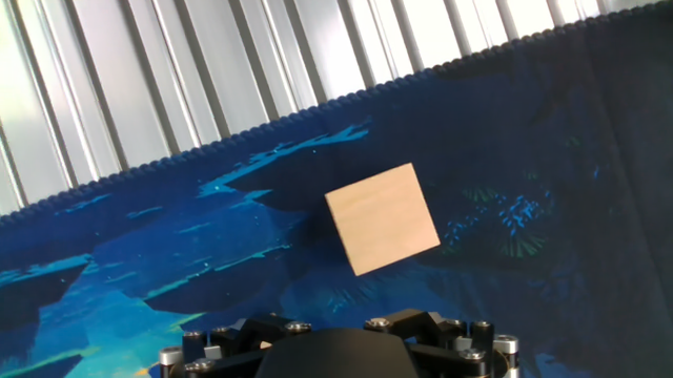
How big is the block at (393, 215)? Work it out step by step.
Physical size ≈ 6.1 cm
Endpoints: (340, 235), (425, 204)
Apparent size = √((425 - 340)² + (235 - 204)²) = 90 px
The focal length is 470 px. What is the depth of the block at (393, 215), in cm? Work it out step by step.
Depth = focal length × physical size / apparent size = 470 × 6.1 / 90 = 31.9 cm
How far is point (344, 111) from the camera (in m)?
0.374
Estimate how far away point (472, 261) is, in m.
0.381
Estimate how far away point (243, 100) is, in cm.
37.1
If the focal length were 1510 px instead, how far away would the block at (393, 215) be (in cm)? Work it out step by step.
Depth = focal length × physical size / apparent size = 1510 × 6.1 / 90 = 102.3 cm
